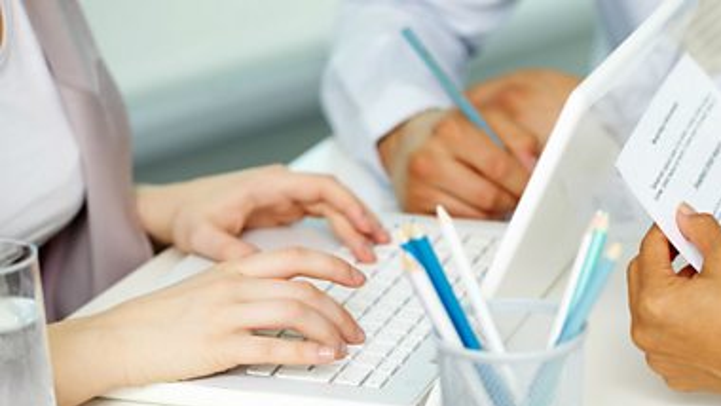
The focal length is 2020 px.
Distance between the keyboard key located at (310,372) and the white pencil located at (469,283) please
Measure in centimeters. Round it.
20

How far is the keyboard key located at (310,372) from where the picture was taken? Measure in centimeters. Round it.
130

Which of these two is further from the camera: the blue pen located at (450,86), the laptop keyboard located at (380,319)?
blue pen

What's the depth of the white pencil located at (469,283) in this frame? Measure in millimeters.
1140

